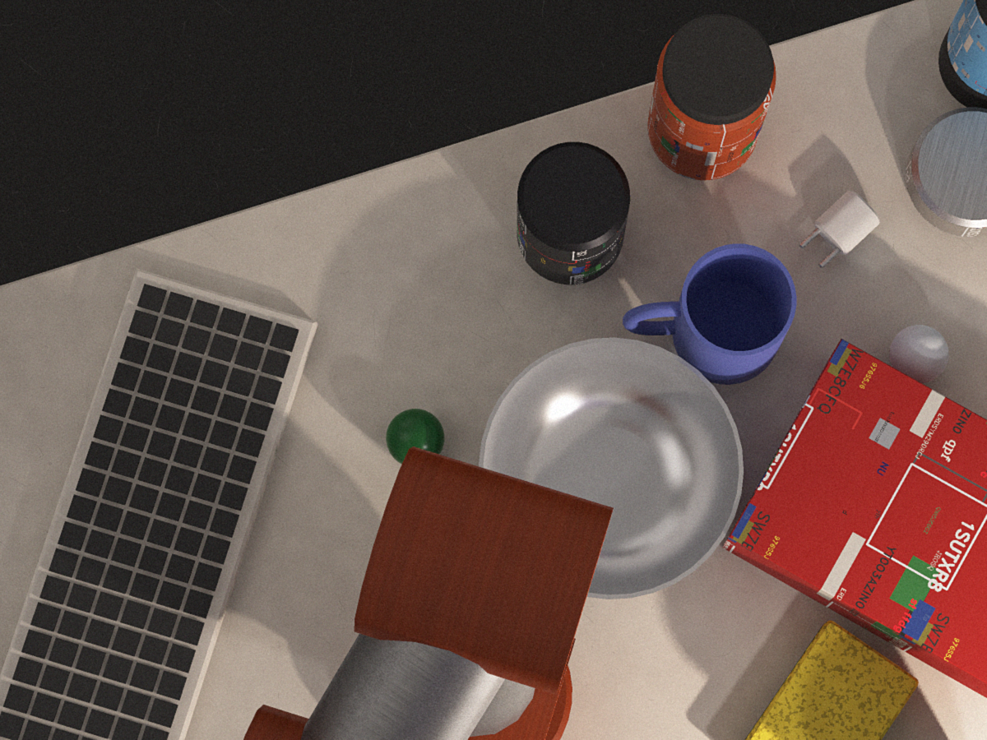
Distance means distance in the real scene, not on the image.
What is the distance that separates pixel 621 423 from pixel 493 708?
1.137 feet

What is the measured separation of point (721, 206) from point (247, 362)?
345 millimetres

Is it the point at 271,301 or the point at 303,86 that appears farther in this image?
the point at 303,86

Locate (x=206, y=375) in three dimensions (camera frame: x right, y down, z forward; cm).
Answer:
(-19.5, 0.4, 183.4)

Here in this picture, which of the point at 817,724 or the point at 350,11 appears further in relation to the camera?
the point at 350,11

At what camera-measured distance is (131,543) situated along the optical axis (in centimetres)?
181.3

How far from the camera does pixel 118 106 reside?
8.340 feet

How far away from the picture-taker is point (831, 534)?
5.801ft

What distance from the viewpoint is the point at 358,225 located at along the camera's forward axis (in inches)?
73.62

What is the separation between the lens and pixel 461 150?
73.99 inches

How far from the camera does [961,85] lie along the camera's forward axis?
1.85 m

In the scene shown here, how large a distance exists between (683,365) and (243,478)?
30.6 cm

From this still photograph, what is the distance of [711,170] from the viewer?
1.84m

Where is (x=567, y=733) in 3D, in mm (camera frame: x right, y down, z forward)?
(49, 244, 1805)

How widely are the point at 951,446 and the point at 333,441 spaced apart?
416 millimetres

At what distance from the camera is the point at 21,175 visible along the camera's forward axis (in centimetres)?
253.0

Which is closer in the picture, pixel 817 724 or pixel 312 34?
pixel 817 724
